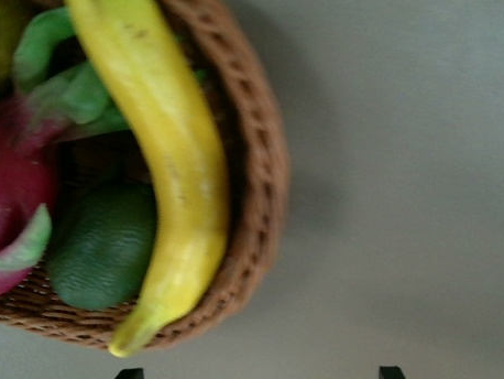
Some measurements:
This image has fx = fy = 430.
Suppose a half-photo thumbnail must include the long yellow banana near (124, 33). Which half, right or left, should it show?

left

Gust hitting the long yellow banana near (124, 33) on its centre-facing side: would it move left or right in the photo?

left

